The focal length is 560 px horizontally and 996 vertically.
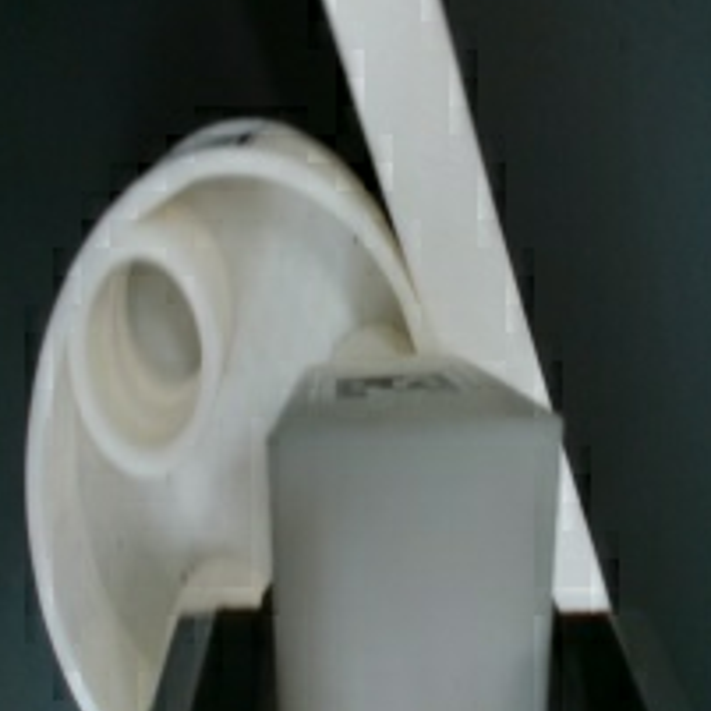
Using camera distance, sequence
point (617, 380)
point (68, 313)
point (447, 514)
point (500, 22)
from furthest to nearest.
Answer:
point (617, 380) > point (500, 22) > point (68, 313) > point (447, 514)

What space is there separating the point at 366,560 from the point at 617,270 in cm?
11.8

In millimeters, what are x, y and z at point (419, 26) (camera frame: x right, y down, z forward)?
(14, -39, 118)

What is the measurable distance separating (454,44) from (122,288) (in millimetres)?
93

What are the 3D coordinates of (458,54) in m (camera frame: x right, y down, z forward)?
(0.027, -0.045, 0.148)

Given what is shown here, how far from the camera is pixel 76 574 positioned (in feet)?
0.485

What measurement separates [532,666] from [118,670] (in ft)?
0.390

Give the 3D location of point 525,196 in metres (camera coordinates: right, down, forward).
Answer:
(0.048, -0.025, 0.156)

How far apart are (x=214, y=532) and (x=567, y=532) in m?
0.097

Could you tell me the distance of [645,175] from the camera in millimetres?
157

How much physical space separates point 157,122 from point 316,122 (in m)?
0.041

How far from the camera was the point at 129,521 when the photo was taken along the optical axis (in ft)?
0.519

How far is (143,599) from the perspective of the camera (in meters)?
0.162

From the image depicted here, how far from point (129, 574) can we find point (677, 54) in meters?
0.172

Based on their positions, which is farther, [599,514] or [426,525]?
[599,514]

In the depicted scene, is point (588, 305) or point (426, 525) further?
point (588, 305)

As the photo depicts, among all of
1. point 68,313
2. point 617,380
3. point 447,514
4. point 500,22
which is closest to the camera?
point 447,514

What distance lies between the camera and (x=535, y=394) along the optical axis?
0.136 meters

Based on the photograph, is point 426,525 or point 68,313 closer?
point 426,525

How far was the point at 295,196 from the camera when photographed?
14.4cm

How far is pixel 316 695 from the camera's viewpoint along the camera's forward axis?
3.06 inches

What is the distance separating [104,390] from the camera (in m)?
0.133

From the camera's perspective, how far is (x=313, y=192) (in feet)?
0.407
